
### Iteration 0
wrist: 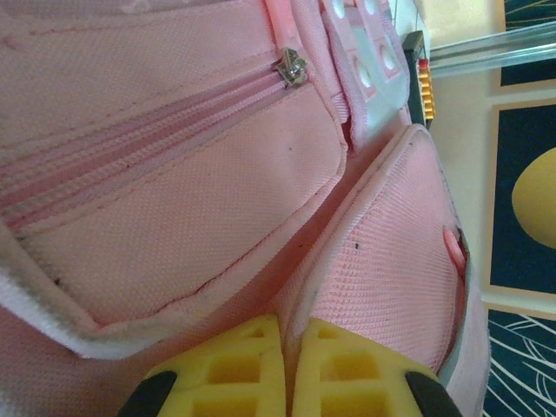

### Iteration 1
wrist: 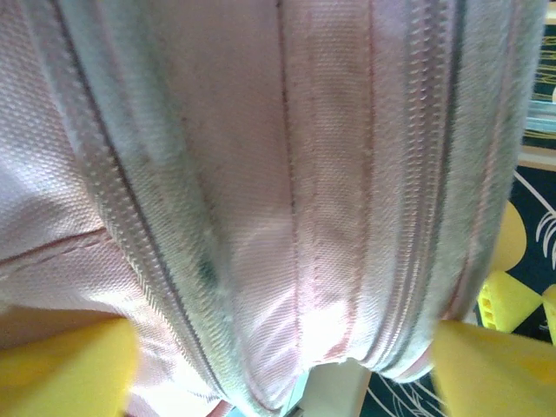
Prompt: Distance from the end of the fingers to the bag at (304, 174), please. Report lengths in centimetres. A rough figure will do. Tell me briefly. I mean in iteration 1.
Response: 4 cm in a straight line.

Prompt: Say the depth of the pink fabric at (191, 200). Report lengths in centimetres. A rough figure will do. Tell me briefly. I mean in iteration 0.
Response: About 9 cm.

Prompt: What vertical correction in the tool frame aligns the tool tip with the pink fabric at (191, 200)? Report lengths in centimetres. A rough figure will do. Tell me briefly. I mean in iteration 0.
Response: Around 3 cm up, I think.

